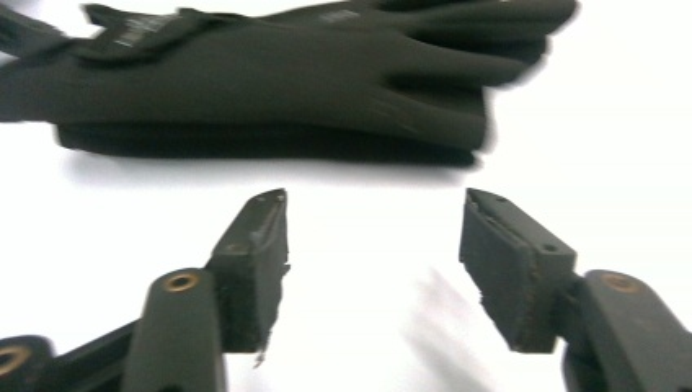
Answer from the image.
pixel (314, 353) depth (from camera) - 11.5 cm
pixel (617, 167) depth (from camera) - 15.0 cm
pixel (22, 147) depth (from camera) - 16.7 cm
